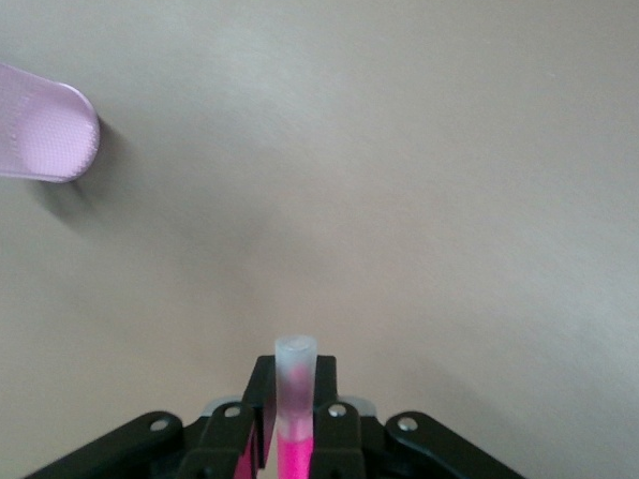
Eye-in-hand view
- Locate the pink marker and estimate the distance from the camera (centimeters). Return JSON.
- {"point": [294, 409], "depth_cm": 14.7}
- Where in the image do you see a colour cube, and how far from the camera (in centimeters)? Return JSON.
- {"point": null, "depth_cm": null}
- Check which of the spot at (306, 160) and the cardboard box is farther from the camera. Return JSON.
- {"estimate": null}
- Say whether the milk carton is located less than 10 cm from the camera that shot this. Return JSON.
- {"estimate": null}
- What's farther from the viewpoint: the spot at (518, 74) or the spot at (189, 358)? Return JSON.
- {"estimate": "spot at (189, 358)"}
